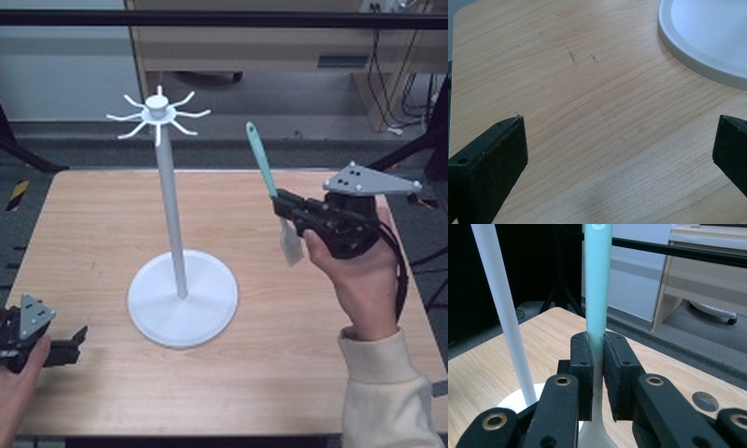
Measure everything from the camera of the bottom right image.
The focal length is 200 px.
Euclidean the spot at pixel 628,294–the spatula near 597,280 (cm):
159.0
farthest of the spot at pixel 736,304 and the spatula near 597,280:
spot at pixel 736,304
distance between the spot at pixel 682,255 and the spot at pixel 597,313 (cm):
106.0
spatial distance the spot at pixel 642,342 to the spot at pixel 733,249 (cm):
74.5
